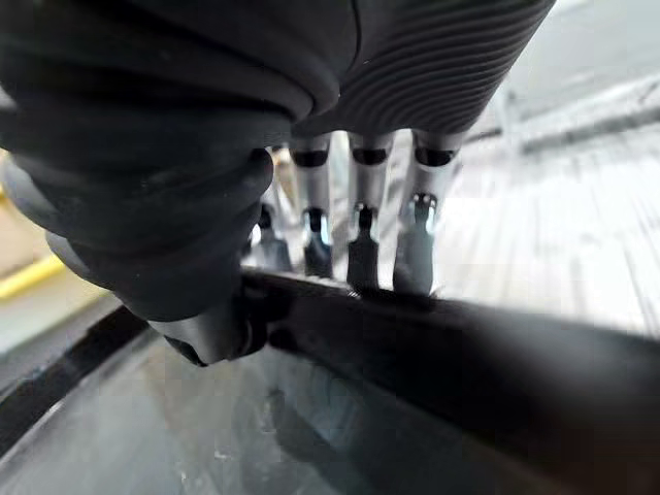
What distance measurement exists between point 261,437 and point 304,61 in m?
0.089

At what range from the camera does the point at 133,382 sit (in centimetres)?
12.7

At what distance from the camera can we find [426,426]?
0.222 ft

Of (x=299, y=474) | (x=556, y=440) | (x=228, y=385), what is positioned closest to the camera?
(x=556, y=440)

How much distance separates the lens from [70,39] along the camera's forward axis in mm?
32

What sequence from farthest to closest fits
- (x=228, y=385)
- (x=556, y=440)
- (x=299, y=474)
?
(x=228, y=385) > (x=299, y=474) > (x=556, y=440)

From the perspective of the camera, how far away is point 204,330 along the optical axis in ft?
0.231

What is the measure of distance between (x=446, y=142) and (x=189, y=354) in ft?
0.281

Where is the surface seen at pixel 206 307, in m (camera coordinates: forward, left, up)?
(0.067, 0.025, -0.010)

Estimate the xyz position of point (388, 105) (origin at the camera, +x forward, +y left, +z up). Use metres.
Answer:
(0.065, -0.014, 0.032)

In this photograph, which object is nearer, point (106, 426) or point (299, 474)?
point (299, 474)

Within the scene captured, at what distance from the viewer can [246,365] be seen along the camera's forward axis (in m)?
0.105

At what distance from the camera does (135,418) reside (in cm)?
11.6

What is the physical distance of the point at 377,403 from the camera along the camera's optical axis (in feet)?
0.248

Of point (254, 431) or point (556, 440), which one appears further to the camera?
point (254, 431)

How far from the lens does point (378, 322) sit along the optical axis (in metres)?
0.075

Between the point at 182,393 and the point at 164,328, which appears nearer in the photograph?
the point at 164,328

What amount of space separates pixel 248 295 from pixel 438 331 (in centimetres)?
5.5

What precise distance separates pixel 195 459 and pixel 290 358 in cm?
4.0

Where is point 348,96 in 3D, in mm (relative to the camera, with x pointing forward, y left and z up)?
(62, -5, 33)

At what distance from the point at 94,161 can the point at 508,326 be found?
2.90 inches

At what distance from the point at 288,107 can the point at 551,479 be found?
0.077 m

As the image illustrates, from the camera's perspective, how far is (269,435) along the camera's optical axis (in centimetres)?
8.6
